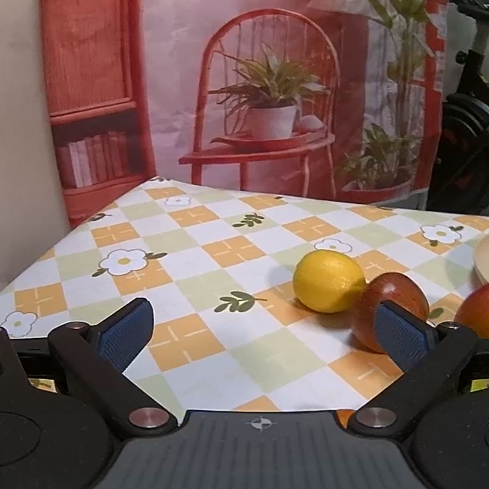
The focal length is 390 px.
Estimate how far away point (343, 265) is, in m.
0.319
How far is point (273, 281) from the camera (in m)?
0.384
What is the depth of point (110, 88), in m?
0.737
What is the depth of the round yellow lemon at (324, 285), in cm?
33.5
